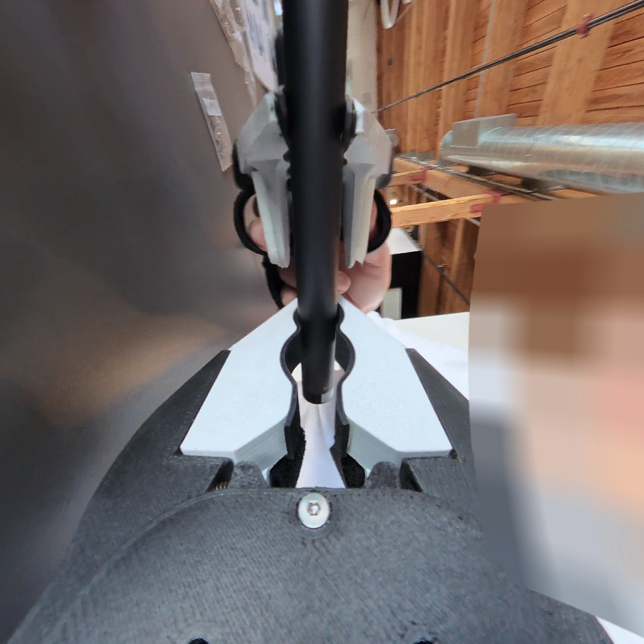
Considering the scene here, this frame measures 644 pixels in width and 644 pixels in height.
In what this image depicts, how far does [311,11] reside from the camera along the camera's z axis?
2.40 inches

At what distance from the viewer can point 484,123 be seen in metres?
2.66

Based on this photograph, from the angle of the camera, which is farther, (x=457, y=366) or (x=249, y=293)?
(x=457, y=366)

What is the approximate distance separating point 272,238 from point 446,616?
4.93 inches

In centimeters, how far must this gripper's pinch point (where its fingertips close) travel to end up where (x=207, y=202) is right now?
11.1

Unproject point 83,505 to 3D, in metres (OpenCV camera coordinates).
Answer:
(-0.071, 0.055, 0.081)

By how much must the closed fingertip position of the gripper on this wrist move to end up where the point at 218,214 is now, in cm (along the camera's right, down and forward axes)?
(-7.8, -6.7, 5.4)

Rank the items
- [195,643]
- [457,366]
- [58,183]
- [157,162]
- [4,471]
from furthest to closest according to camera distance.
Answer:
[457,366] > [157,162] > [58,183] > [4,471] > [195,643]

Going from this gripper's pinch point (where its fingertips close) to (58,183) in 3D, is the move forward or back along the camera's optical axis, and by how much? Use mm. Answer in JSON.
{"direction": "back", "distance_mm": 68}

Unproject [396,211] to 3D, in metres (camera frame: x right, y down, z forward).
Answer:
(0.786, -1.164, 2.845)

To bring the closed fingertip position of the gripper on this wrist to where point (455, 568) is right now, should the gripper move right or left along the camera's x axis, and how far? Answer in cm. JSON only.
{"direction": "right", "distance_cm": 2.2}

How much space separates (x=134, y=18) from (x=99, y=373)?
0.17m

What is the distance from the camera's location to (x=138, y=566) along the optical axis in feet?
0.14

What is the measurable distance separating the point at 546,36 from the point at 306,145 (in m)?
4.27

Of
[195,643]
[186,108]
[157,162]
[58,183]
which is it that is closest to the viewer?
[195,643]

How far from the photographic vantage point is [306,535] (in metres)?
0.05

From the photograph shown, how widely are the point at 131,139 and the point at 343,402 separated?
0.474ft

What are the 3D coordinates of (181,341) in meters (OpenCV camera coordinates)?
(-0.073, 0.010, 0.140)

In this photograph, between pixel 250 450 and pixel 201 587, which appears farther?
pixel 250 450

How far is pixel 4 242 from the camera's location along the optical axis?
2.72 inches

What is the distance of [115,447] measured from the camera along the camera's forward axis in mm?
94

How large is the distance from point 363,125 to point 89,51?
115mm

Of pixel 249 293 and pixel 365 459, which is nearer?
pixel 365 459

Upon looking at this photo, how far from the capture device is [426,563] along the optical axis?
0.143 ft

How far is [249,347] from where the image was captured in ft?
0.32

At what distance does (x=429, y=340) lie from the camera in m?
0.41

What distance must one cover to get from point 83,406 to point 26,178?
0.222 ft
